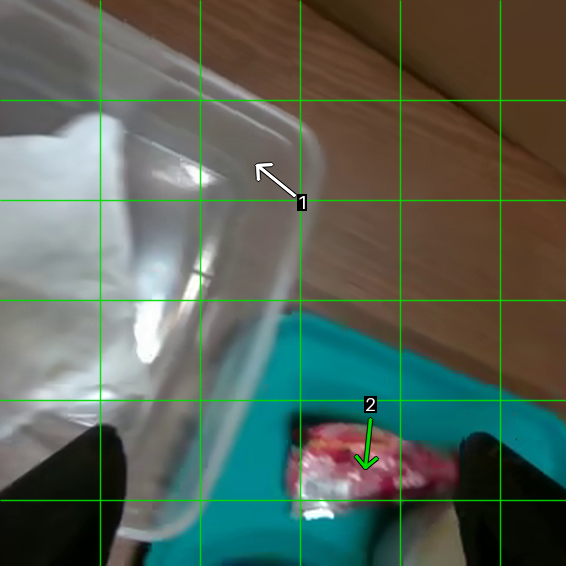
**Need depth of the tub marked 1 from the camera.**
around 0.292 meters

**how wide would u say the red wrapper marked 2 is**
around 0.052 meters

